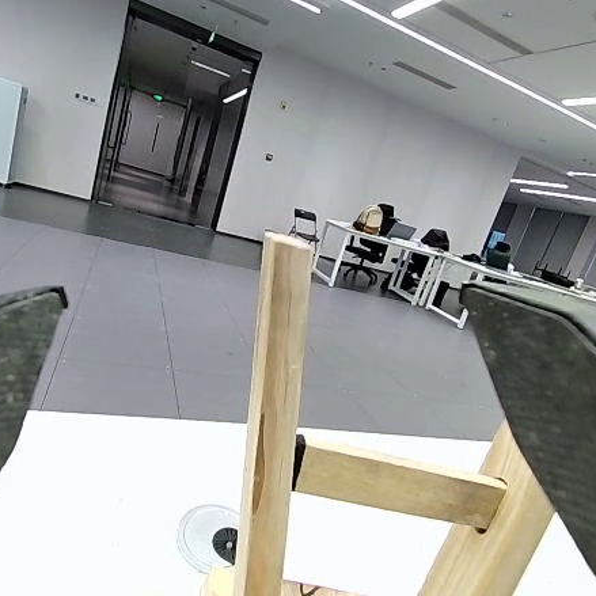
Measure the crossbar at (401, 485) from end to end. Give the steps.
Real size: about 10.6 cm
Edge pixels: (303, 464), (497, 506)
Size in pixels = sqrt((497 - 303)^2 + (506 - 464)^2) = 198 px
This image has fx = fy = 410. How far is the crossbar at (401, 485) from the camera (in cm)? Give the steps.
Depth = focal length * real size / size in pixels = 410 * 10.6 / 198 = 21.9 cm
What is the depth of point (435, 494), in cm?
21.4
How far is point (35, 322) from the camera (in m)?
0.088
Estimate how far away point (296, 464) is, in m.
0.213
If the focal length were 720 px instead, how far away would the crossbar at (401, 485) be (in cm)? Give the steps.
Depth = focal length * real size / size in pixels = 720 * 10.6 / 198 = 38.5 cm
